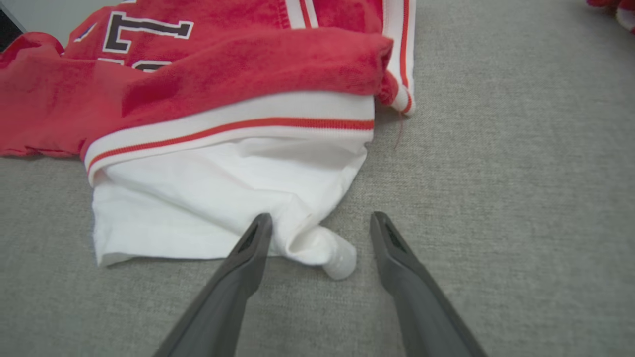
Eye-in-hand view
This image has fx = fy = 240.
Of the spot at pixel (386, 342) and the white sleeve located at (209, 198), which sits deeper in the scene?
Looks like the white sleeve located at (209, 198).

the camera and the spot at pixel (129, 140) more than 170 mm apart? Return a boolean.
false

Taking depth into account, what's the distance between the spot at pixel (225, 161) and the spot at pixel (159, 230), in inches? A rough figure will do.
Straight line: 2 in.

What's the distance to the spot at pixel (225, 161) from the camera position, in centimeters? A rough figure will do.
Its depth is about 12 cm.

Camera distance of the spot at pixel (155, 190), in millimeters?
113 mm.

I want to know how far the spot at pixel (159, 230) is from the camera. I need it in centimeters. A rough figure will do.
It's roughly 11 cm from the lens.

